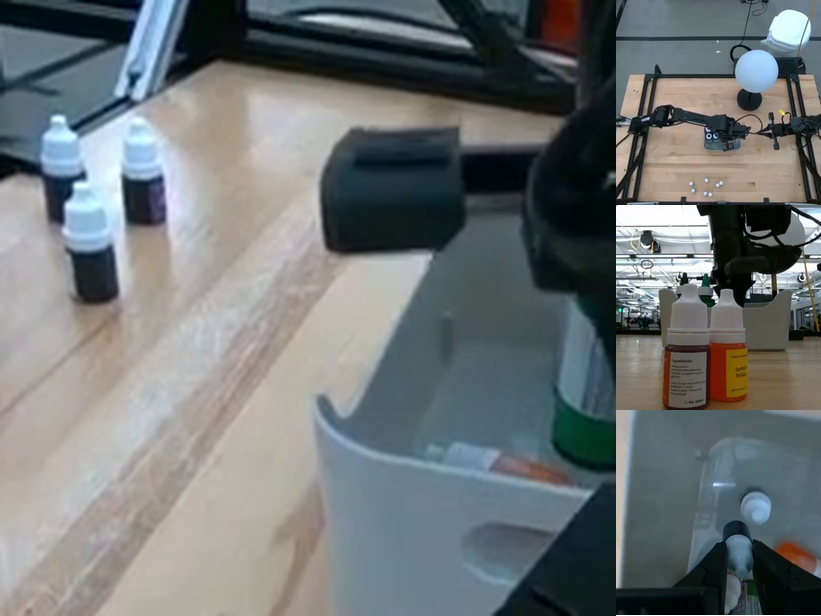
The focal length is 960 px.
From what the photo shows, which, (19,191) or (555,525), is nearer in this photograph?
(555,525)

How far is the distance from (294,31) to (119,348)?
1.366 feet

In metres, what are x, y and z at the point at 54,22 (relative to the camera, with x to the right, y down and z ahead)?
(-0.172, -0.203, 0.764)

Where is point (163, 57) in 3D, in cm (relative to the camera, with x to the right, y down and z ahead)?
(-8.7, -16.1, 67.5)

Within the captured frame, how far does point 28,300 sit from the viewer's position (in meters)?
0.428

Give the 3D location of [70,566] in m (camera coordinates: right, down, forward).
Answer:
(-0.064, 0.072, 0.293)

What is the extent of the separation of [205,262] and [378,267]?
0.076m

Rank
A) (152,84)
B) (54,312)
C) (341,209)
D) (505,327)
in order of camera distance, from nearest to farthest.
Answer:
(341,209) < (505,327) < (54,312) < (152,84)

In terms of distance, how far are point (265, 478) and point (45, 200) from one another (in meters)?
0.222

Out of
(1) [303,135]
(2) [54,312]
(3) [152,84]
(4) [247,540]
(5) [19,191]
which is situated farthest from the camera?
(3) [152,84]

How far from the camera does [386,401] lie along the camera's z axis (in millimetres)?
297

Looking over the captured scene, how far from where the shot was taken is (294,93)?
686 mm

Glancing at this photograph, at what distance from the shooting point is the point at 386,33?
738mm

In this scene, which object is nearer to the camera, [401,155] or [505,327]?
[401,155]

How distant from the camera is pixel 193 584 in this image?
28.5 cm

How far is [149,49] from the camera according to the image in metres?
0.668

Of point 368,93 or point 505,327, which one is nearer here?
point 505,327

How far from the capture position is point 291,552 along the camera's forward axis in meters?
0.296

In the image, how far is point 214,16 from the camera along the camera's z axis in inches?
28.12

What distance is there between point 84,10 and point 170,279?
1.238 ft

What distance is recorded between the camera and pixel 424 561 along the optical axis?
213 mm

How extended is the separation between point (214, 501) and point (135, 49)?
423 mm

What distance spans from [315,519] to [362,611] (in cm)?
7.6
